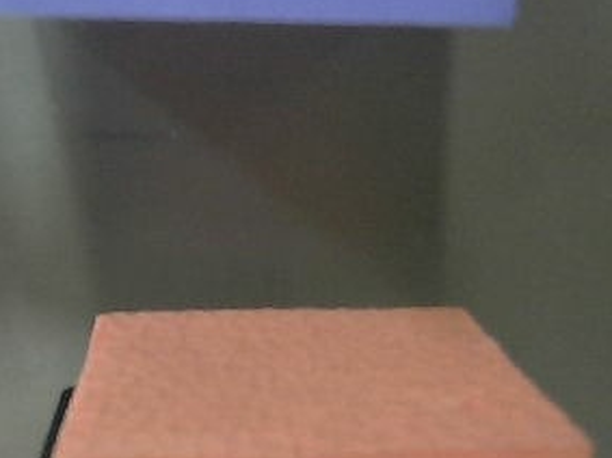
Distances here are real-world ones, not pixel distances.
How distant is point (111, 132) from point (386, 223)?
52 mm

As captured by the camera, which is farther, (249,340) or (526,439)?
(249,340)

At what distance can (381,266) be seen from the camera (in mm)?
186

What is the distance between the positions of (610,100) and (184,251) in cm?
8.1

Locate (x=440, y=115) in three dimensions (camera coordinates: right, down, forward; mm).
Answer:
(24, -20, 181)

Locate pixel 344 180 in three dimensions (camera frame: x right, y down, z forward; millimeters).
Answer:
(7, -9, 181)

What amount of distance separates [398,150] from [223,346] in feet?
0.196

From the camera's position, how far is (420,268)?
187 millimetres

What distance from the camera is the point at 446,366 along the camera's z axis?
0.446 ft

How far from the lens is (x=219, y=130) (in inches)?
6.92

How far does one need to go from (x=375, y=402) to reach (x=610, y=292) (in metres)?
0.086

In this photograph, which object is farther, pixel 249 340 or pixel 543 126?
pixel 543 126

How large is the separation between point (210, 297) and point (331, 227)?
25 mm

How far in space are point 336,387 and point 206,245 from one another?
0.060m

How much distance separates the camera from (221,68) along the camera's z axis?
0.569ft

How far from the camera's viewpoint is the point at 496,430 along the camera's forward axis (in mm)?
116

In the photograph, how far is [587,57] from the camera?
7.20 inches

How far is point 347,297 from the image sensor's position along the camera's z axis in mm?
186

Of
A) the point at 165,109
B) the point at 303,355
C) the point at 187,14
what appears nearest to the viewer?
the point at 187,14

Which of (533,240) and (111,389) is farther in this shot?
(533,240)

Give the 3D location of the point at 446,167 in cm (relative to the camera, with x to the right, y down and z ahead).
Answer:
(2.5, -1.1, 18.3)

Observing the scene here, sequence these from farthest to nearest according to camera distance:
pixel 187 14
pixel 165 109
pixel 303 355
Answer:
pixel 165 109 → pixel 303 355 → pixel 187 14

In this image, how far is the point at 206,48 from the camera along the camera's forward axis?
0.566ft
